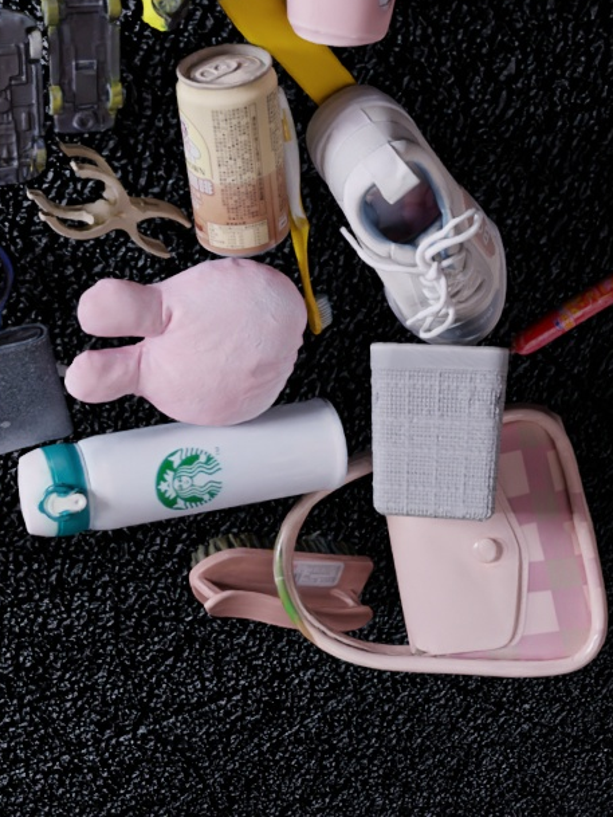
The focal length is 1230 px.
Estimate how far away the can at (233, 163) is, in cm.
72.9
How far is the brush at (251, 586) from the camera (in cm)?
94.6
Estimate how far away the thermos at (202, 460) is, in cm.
84.7
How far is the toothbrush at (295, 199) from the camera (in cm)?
79.6
